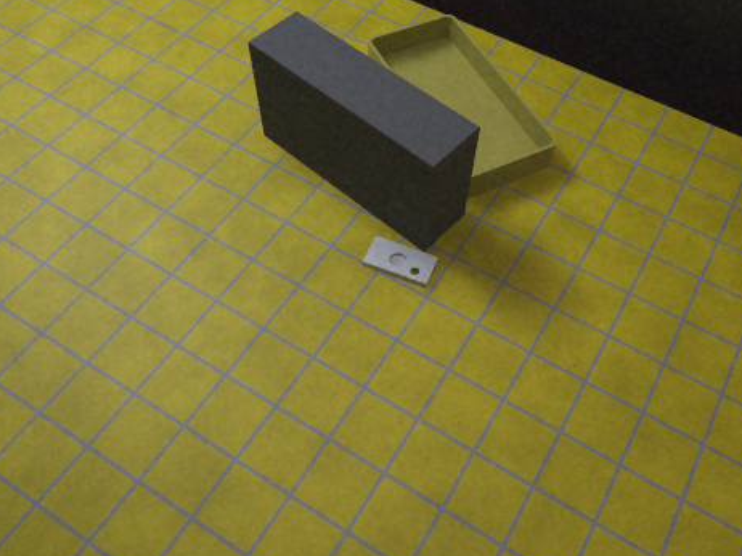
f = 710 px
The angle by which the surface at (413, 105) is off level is 0 degrees.
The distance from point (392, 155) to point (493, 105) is 0.26m.
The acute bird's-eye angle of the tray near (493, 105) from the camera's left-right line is 64 degrees.
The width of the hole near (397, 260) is 0.02m.
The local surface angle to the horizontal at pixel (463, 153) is 89 degrees.
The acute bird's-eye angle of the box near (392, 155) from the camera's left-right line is 42 degrees.
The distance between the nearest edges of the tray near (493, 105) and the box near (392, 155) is 0.02m.
